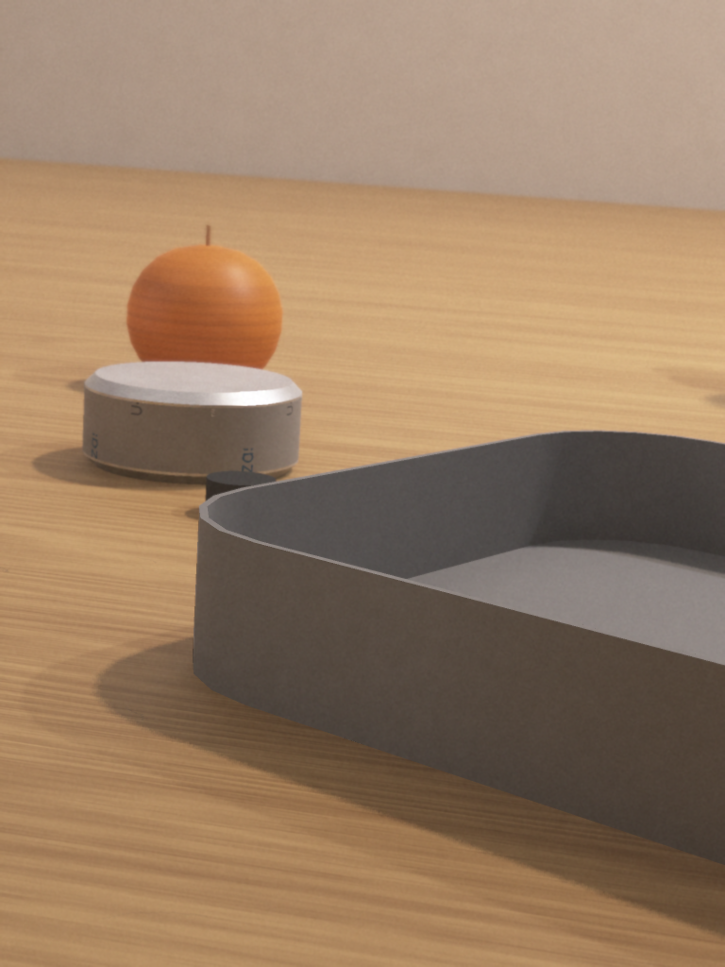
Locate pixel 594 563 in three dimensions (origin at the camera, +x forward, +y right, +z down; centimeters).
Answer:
(59.2, 7.5, 2.6)

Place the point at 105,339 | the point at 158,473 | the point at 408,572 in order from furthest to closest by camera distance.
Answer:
the point at 105,339 > the point at 158,473 > the point at 408,572

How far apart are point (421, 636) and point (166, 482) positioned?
295 millimetres

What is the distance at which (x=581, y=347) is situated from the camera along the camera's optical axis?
1.166 meters

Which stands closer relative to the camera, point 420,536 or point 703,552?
point 420,536

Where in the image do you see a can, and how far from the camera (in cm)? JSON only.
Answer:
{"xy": [190, 420], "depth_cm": 67.8}

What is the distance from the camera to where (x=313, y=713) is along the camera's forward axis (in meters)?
0.429

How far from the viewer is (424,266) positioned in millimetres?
1671

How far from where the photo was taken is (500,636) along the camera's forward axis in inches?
15.47

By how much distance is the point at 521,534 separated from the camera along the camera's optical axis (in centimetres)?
60.5

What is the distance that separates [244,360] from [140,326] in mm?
52

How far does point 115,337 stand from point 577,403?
29.3 cm

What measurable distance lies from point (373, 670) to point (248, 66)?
294.5cm

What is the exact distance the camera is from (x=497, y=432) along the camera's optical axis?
2.755 ft

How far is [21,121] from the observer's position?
3.366 m

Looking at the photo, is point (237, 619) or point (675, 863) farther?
point (237, 619)

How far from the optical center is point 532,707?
0.390m

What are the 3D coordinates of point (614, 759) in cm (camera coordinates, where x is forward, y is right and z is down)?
(37.9, 5.2, 5.7)
